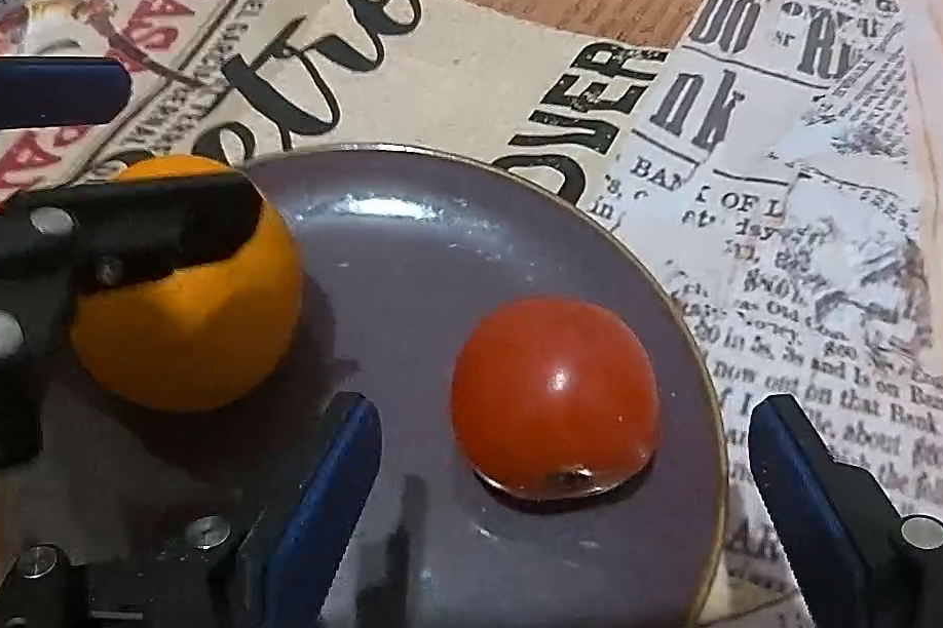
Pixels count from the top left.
width of the red tomato at (554, 400) - 4.6 cm.
farthest of the printed newspaper-style cloth at (867, 173) and the orange at (188, 340) - The printed newspaper-style cloth.
